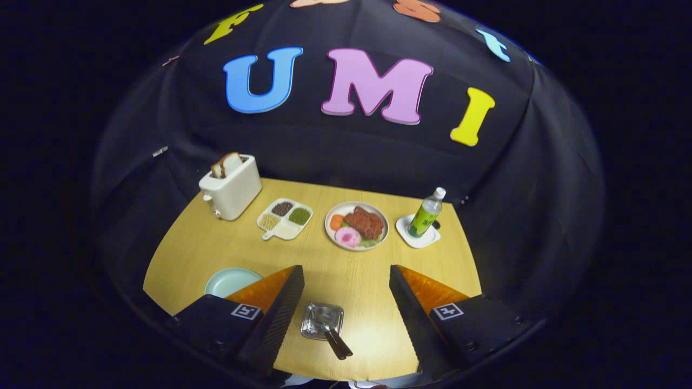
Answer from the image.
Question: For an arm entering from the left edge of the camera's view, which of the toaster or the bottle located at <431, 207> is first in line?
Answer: The toaster.

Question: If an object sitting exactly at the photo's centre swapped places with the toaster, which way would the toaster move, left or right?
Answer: Right.

